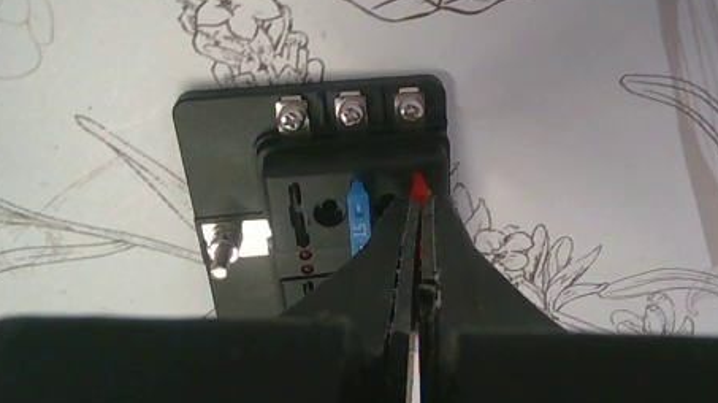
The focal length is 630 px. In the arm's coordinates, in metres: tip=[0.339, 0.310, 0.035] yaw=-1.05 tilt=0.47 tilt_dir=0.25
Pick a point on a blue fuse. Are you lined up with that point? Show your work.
Blue fuse: at (360, 211)
Where the gripper would land: (398, 184)
Error right in the picture ≈ -0.009 m
Error up in the picture ≈ -0.004 m
Picture right, in the arm's axes = (cos(yaw), sin(yaw)) = (cos(-1.05), sin(-1.05)) = (0.498, -0.867)
Picture up, in the arm's axes = (-sin(yaw), cos(yaw)) = (0.867, 0.498)
Move = error right × picture right + error up × picture up = -0.009 × (0.498, -0.867) + (-0.004) × (0.867, 0.498) = (-0.008, 0.006) m
Target = tip + move = (0.339, 0.310) + (-0.008, 0.006) = (0.331, 0.316) m
Length of the move = √((-0.008)² + 0.006²) = 0.010 m
Lined up (within 0.02 m)? 0.010 < 0.02, so yes
